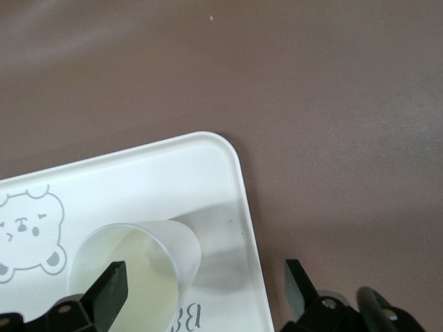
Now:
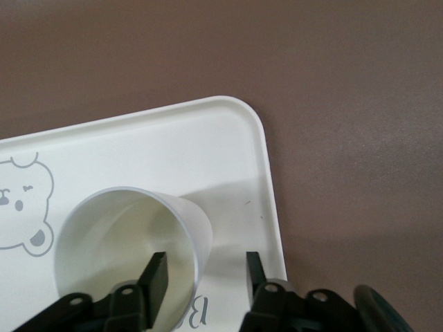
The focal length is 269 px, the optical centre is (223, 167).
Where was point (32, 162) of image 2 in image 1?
[44, 194]
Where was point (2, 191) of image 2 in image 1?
[20, 220]
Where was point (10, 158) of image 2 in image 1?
[26, 191]
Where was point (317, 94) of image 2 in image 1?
[284, 124]
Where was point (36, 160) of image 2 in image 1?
[48, 192]
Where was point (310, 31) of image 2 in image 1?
[275, 69]
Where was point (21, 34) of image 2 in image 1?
[28, 82]
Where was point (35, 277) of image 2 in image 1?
[53, 292]
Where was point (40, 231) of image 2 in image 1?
[55, 253]
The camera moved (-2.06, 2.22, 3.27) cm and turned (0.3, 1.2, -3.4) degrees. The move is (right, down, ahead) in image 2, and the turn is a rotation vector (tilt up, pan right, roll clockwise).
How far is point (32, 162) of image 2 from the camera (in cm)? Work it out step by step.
In image 1: (44, 194)
Lens distortion: small
Without the rotation = (44, 194) rotated by (-0.3, -1.2, 3.4) degrees = (34, 185)
Parallax in y = 185 - 162 = 23 px
Pixels from centre = 185 - 167 = 18 px
Depth = (focal length * move down - pixels from centre * move ahead) / parallax = (269 * 2.22 - 18 * 3.27) / 23 = (597.18 - 58.86) / 23 = 538.32 / 23 = 23.4 cm
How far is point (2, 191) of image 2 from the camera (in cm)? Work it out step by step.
In image 1: (20, 220)
Lens distortion: small
Without the rotation = (20, 220) rotated by (-0.3, -1.2, 3.4) degrees = (8, 210)
Parallax in y = 210 - 191 = 19 px
Pixels from centre = 210 - 167 = 43 px
Depth = (focal length * move down - pixels from centre * move ahead) / parallax = (269 * 2.22 - 43 * 3.27) / 19 = (597.18 - 140.61) / 19 = 456.57 / 19 = 24.0 cm
